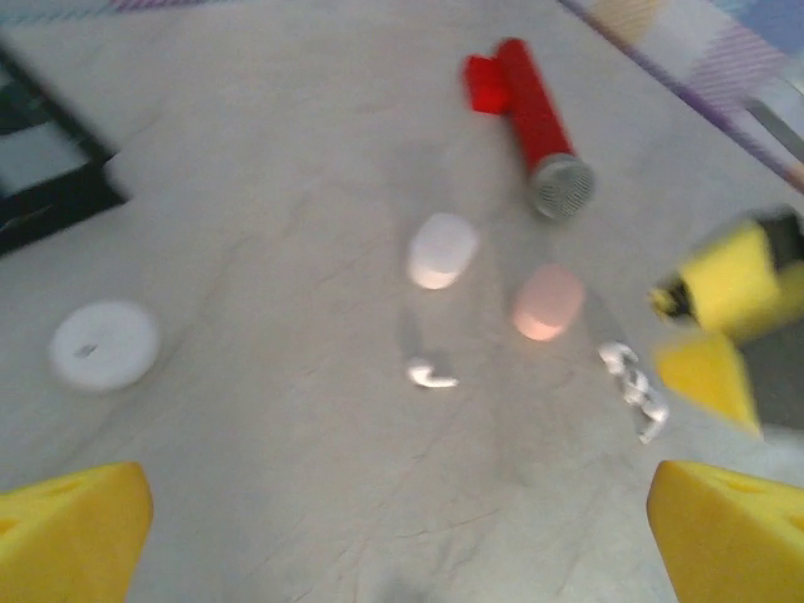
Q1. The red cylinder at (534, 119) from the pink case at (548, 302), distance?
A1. They're about 19.5 centimetres apart.

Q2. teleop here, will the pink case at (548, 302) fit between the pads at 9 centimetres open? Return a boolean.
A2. true

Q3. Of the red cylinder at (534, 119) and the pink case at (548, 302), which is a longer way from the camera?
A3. I'd go with the red cylinder.

